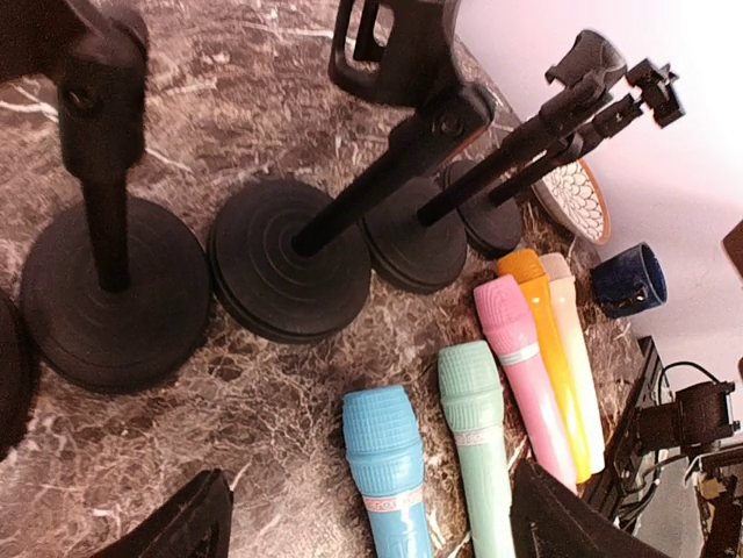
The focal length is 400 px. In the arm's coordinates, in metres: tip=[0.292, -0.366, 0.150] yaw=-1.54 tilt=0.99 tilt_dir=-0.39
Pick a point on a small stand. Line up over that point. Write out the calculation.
Small stand: pixel (117, 290)
Where the gripper would land: (241, 471)
Error right in the picture ≈ -0.080 m
Error up in the picture ≈ 0.080 m
Picture right, in the arm's axes = (cos(yaw), sin(yaw)) = (cos(-1.54), sin(-1.54)) = (0.031, -1.000)
Picture up, in the arm's axes = (-sin(yaw), cos(yaw)) = (1.000, 0.031)
Move = error right * picture right + error up * picture up = -0.080 * (0.031, -1.000) + 0.080 * (1.000, 0.031) = (0.078, 0.082) m
Target = tip + move = (0.292, -0.366) + (0.078, 0.082) = (0.370, -0.284) m
Distance to move = sqrt(0.078^2 + 0.082^2) = 0.113 m
Lined up already (within 0.02 m)? 0.113 >= 0.02, so no
